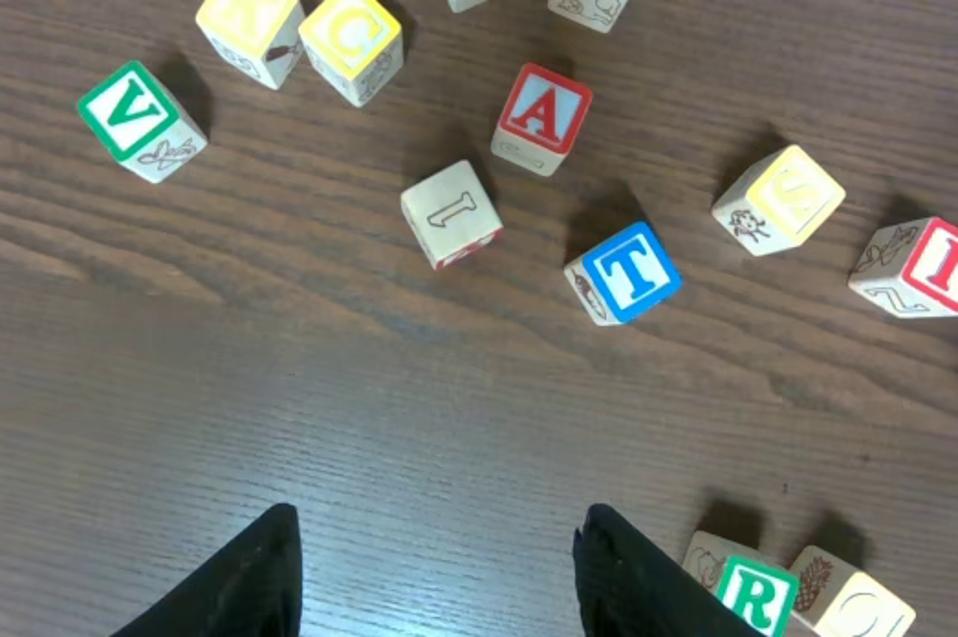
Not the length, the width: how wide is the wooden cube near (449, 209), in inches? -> Around 1.2in
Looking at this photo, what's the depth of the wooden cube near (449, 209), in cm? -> Around 22.6cm
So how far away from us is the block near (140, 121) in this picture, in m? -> Around 0.225m
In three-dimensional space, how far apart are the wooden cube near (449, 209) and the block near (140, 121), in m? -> Around 0.122m
